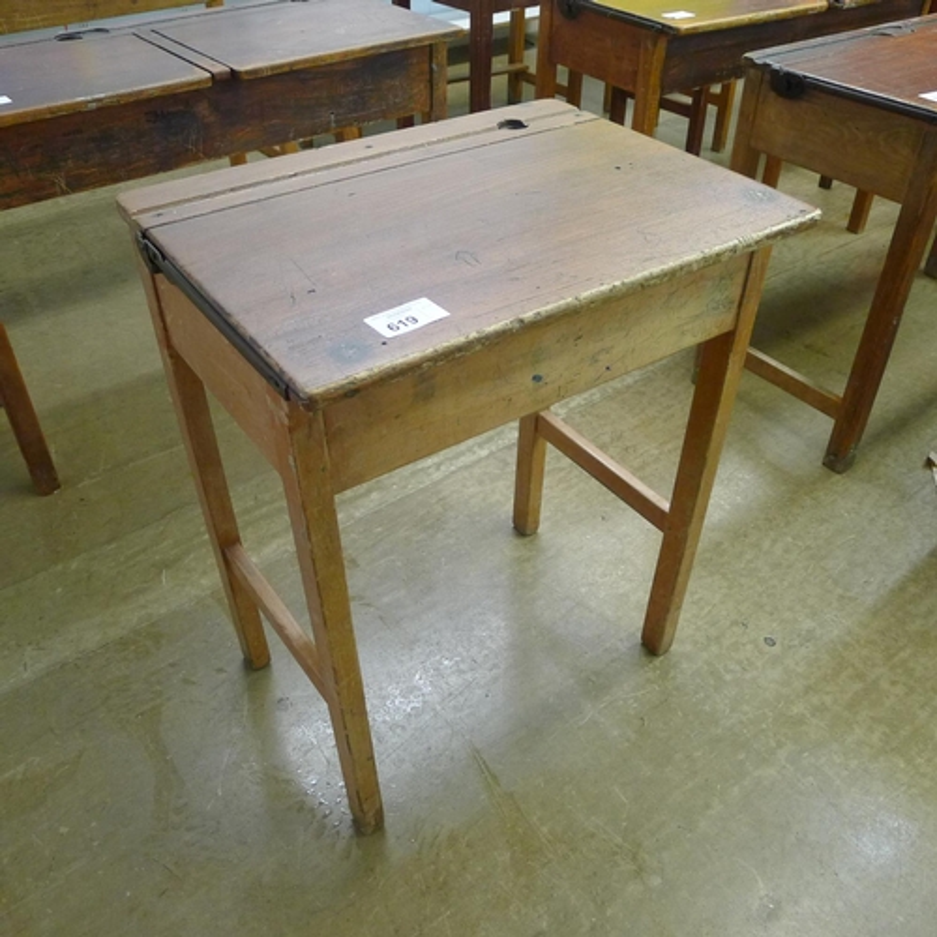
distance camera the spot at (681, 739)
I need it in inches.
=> Roughly 64.1in.
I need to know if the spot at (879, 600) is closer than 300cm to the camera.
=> Yes
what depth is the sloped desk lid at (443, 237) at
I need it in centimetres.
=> It's about 126.9cm away.
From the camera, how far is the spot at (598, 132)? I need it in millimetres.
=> It's about 1504mm away.
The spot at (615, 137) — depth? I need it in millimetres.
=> Estimated at 1484mm.
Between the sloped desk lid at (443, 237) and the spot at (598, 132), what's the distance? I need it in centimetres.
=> roughly 33.5cm
